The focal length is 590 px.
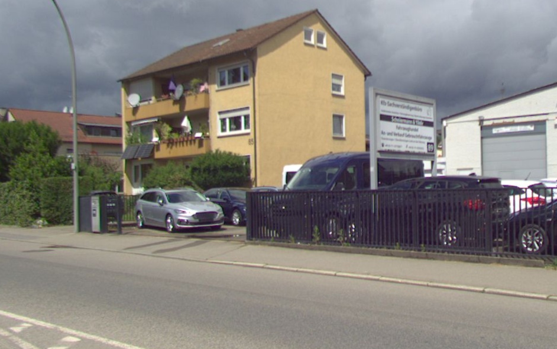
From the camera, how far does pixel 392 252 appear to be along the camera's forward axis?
1227 centimetres

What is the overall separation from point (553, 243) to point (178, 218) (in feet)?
42.3

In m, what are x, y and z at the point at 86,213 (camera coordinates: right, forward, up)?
(-6.81, 22.64, -1.38)

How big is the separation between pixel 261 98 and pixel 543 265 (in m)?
25.7

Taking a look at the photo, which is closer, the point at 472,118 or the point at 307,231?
the point at 307,231

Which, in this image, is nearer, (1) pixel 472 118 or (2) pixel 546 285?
(2) pixel 546 285

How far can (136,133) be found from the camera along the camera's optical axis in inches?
1767

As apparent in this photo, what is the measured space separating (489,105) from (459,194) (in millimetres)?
23323

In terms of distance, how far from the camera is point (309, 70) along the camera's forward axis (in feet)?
122

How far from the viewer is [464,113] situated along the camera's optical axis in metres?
33.8

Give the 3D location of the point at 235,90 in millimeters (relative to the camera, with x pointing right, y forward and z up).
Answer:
(-2425, 35760, 4786)

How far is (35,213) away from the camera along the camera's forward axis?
26711 millimetres

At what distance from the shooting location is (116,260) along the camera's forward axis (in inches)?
566

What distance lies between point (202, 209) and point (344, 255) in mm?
8951

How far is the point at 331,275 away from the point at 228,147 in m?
25.9

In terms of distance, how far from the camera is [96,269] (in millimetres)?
12514

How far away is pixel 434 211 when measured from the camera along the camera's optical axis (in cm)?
1174

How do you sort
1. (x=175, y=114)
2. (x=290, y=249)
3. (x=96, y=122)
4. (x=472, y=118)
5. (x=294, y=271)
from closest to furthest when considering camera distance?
(x=294, y=271) < (x=290, y=249) < (x=472, y=118) < (x=175, y=114) < (x=96, y=122)

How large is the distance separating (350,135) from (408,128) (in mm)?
25293

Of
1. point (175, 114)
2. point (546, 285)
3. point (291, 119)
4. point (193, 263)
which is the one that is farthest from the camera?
point (175, 114)

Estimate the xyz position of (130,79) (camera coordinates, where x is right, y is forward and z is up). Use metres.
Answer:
(-10.00, 43.13, 6.39)

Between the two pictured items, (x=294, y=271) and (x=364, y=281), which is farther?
(x=294, y=271)

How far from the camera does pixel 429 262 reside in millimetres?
11120
